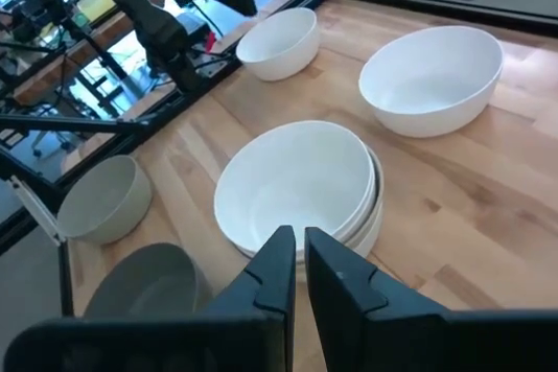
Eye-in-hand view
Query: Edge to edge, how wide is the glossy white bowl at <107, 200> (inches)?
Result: 6.1
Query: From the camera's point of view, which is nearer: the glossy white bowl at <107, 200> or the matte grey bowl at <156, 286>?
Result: matte grey bowl
